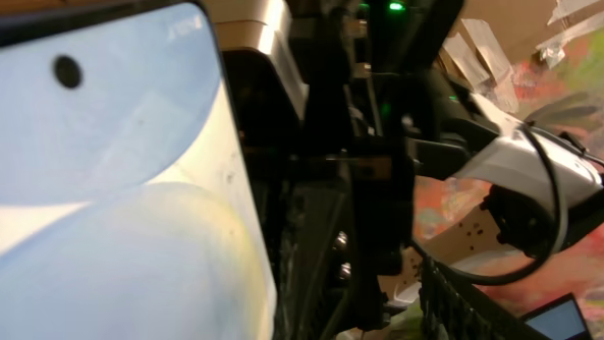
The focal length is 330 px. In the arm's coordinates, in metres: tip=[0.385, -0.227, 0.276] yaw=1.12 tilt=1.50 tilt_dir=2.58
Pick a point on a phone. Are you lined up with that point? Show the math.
Phone: at (113, 178)
Where the gripper would land, going straight down: (280, 293)
Offset right in the image ≈ -0.061 m
Offset up in the image ≈ -0.028 m, after correcting for the viewing angle (in raw pixels, the point is above the landing spot)
Image right, in the arm's axes = (cos(yaw), sin(yaw)) = (cos(1.12), sin(1.12)) = (0.436, 0.900)
Image up, in the arm's axes = (-sin(yaw), cos(yaw)) = (-0.900, 0.436)
Move = offset right · image right + offset up · image up = -0.061 · (0.436, 0.900) + (-0.028) · (-0.900, 0.436) = (-0.001, -0.067) m
New position = tip + move = (0.385, -0.227) + (-0.001, -0.067) = (0.384, -0.294) m
Length of the move = √((-0.001)² + (-0.067)²) = 0.067 m
Lined up (within 0.02 m)? 0.067 ≥ 0.02, so no
